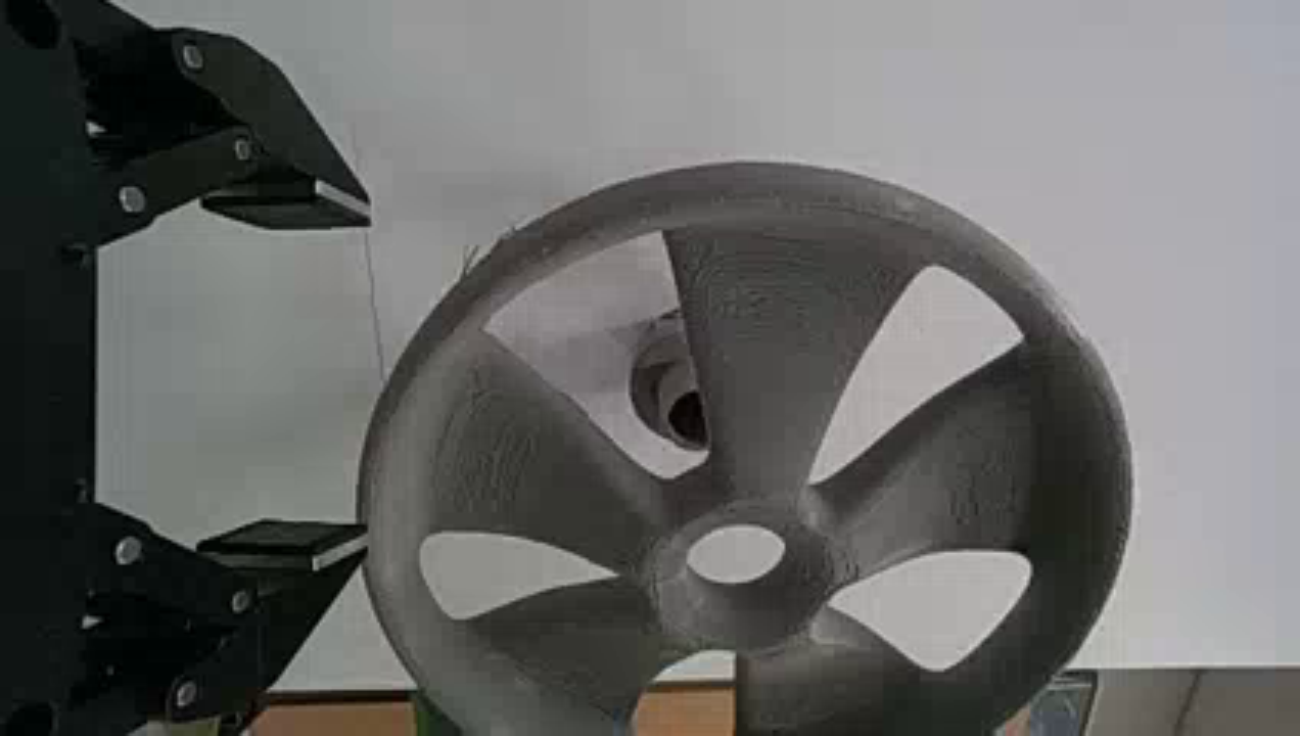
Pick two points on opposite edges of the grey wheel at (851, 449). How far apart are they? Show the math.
Real span: about 26.2 cm
Endpoints: (366, 449), (1126, 449)
Apparent span = 1126 - 366 = 760 px
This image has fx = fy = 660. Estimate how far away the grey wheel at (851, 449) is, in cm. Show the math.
Distance from the camera = focal length * real span / apparent span = 660 * 26.2 / 760 = 22.8 cm
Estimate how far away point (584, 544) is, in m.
0.256
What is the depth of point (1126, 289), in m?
0.441
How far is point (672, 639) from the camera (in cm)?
26.7
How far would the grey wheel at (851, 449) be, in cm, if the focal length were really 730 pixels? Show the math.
Distance from the camera = focal length * real span / apparent span = 730 * 26.2 / 760 = 25.2 cm
